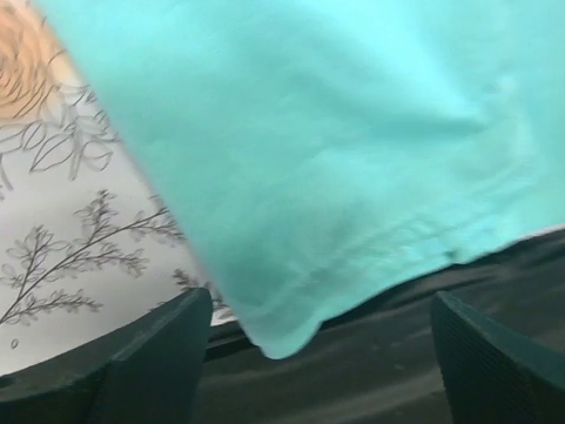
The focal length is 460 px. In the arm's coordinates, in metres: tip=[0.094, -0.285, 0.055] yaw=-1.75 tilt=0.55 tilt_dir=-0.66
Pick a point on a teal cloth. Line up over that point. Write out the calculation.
Teal cloth: pixel (349, 127)
Going straight down, the gripper lands at: (290, 253)
Error right in the image ≈ 0.023 m
Error up in the image ≈ 0.049 m
Image right, in the arm's axes = (cos(yaw), sin(yaw)) = (cos(-1.75), sin(-1.75)) = (-0.178, -0.984)
Image up, in the arm's axes = (-sin(yaw), cos(yaw)) = (0.984, -0.178)
Move = error right × image right + error up × image up = 0.023 × (-0.178, -0.984) + 0.049 × (0.984, -0.178) = (0.044, -0.031) m
Target = tip + move = (0.094, -0.285) + (0.044, -0.031) = (0.138, -0.316) m
Length of the move = √(0.044² + (-0.031)²) = 0.054 m
Lined up before moving (within 0.02 m)? 0.054 ≥ 0.02, so no
